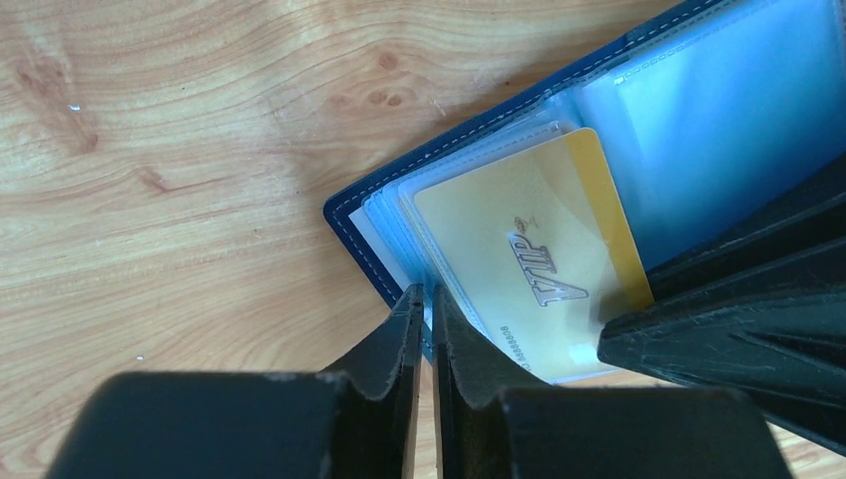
The separation between the fingertips and the yellowish credit card measures 4.3 cm.
In the gripper's forward direction, the gap from the tips to the card holder at <709, 95> measures 2.7 cm.
With respect to the gripper tips, the lateral displacement of the card holder at <709, 95> is 7.9 cm right.
